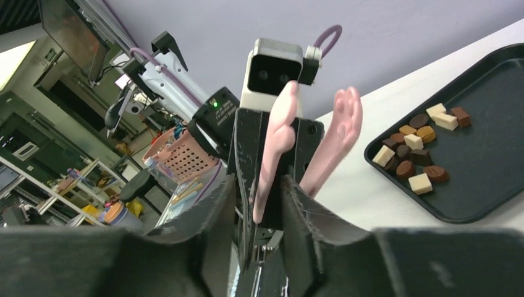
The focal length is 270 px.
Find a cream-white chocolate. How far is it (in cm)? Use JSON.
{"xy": [384, 154], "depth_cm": 47.6}
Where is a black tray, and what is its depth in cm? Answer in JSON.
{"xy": [477, 151], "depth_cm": 40.6}
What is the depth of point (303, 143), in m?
0.215
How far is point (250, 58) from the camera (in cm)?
22.4
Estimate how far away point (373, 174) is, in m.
0.502
